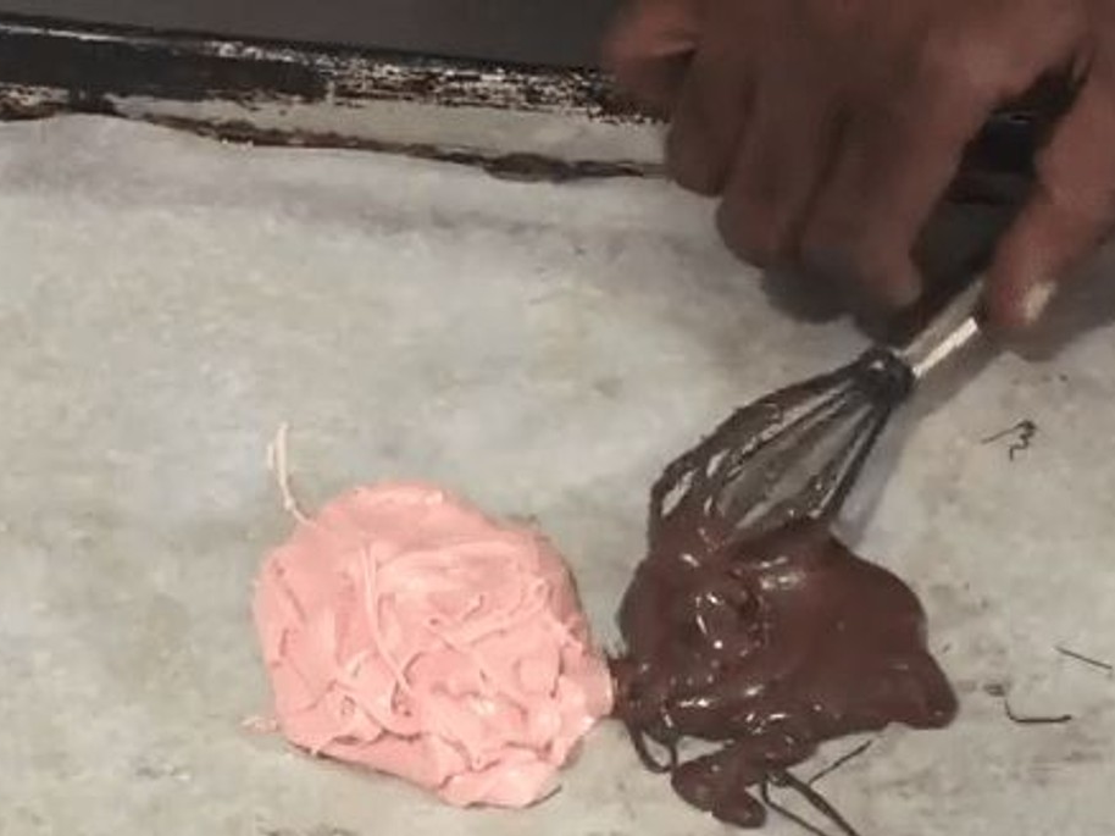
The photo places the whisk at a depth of 97.5 centimeters.
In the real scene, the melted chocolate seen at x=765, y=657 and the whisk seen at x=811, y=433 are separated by 6.1 centimeters, point to point.
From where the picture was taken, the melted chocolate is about 96.0 centimeters away.
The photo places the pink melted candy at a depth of 96.3 centimeters.
